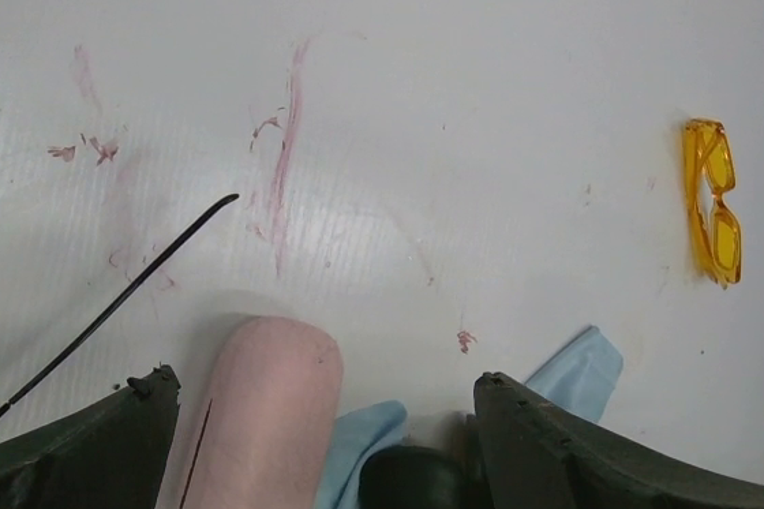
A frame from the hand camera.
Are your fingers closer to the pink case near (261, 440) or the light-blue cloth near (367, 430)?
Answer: the pink case
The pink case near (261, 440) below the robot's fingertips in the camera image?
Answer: yes
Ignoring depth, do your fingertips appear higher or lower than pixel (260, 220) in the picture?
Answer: lower
